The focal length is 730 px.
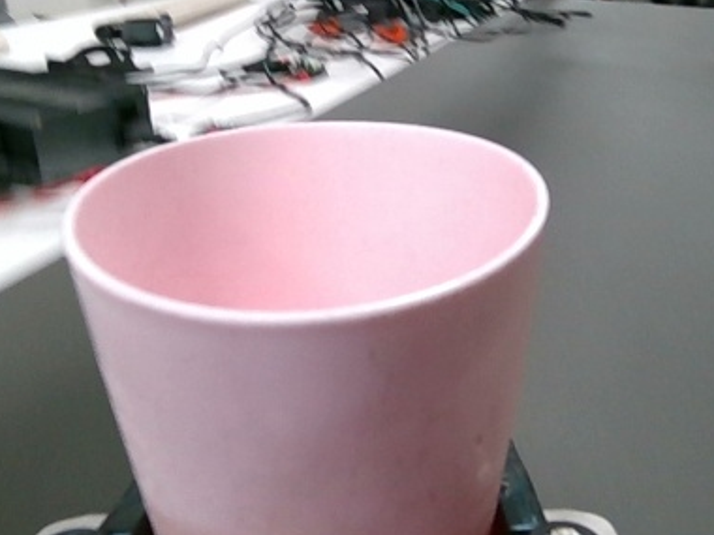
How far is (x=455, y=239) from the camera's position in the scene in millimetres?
130

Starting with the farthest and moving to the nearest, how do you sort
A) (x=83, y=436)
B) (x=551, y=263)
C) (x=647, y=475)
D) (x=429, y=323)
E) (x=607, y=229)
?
(x=607, y=229) > (x=551, y=263) > (x=83, y=436) > (x=647, y=475) > (x=429, y=323)

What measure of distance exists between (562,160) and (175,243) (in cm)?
52.5

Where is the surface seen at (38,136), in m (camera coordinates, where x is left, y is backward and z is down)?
(0.225, -0.518, -0.093)

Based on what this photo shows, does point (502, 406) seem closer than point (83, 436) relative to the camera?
Yes

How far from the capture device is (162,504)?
4.13 inches

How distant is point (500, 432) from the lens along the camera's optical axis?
10.4 cm

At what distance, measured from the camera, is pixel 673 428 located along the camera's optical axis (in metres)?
0.304

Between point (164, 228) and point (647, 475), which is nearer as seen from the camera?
point (164, 228)

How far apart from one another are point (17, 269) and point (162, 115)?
328mm

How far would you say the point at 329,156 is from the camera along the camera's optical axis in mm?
137

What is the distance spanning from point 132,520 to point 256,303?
0.043 m

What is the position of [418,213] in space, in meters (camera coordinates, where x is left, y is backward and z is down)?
(-0.011, -0.134, -0.010)

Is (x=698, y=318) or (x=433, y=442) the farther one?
(x=698, y=318)

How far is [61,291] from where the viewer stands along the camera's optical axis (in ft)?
1.334

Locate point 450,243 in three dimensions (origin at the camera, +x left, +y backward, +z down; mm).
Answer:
(-17, -130, -4)

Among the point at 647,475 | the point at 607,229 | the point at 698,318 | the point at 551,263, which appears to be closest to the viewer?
the point at 647,475

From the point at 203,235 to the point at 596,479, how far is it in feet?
0.682

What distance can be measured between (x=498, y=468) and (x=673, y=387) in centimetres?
25.2

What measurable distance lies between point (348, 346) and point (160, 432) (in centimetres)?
3.0

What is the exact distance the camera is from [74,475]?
0.282 meters

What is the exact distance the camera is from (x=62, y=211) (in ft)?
1.677

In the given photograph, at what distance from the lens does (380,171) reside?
0.136 metres
